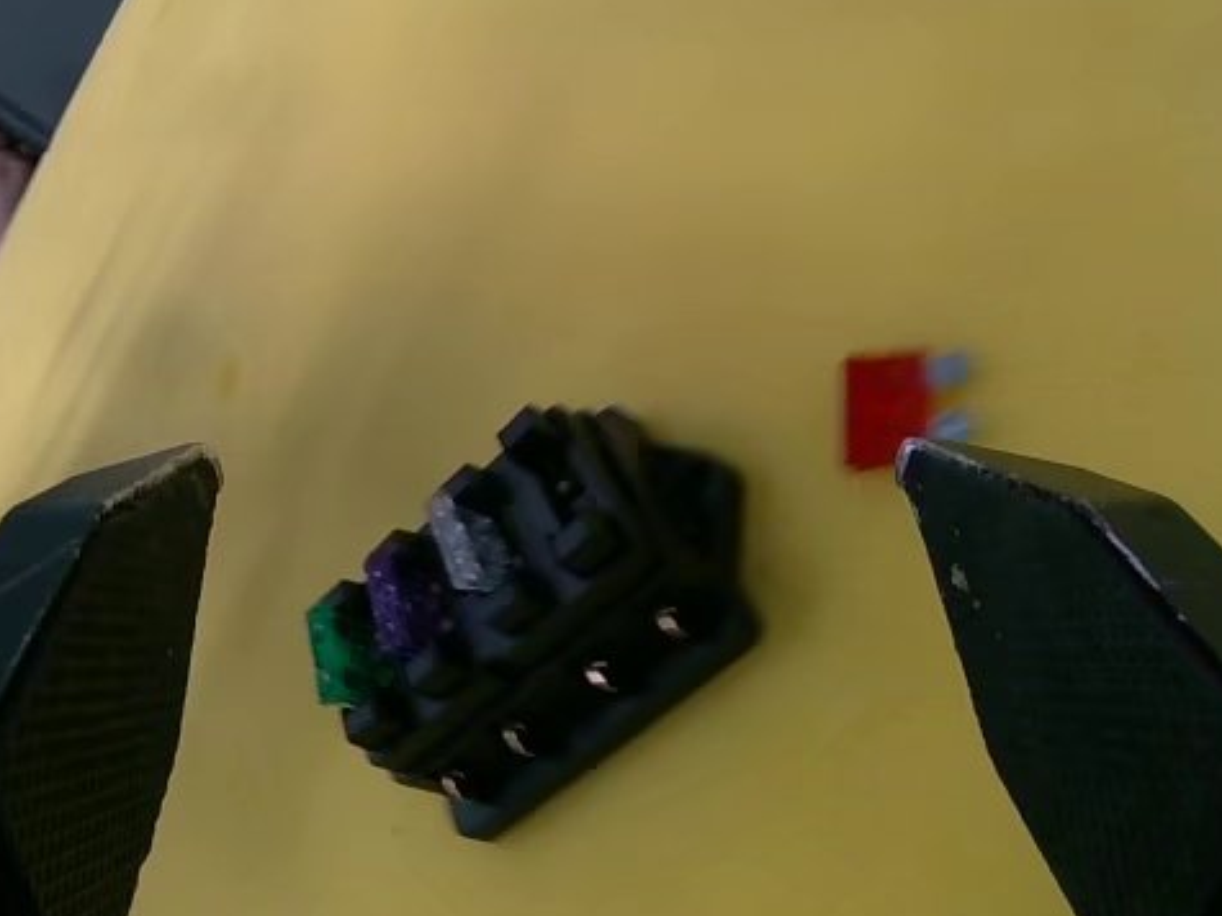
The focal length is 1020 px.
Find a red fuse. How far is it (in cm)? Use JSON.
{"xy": [893, 392], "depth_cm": 13.9}
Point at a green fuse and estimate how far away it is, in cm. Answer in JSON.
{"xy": [351, 667], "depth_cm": 16.3}
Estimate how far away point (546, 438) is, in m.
0.16
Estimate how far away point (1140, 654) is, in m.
0.07
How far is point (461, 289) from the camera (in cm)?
22.0
